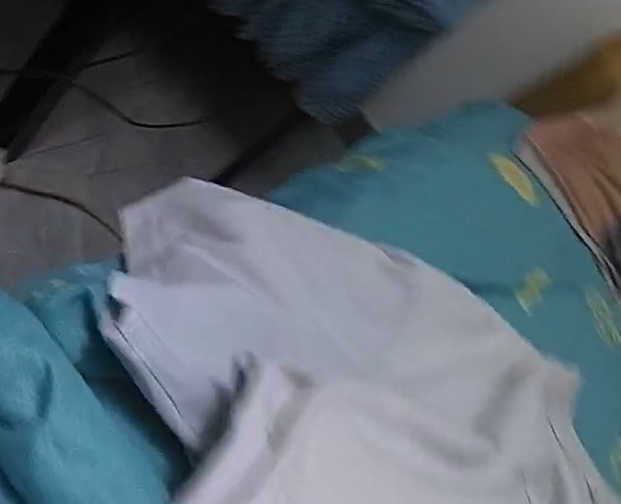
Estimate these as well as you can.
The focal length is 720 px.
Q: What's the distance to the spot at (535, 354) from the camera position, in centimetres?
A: 54.0 centimetres
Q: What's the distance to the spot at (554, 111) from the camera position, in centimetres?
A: 102.8 centimetres
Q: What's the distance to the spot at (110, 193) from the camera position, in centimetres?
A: 91.0 centimetres
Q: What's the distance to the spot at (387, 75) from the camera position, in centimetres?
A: 92.3 centimetres
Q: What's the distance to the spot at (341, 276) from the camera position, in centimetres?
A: 41.9 centimetres
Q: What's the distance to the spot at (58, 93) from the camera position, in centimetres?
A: 76.5 centimetres
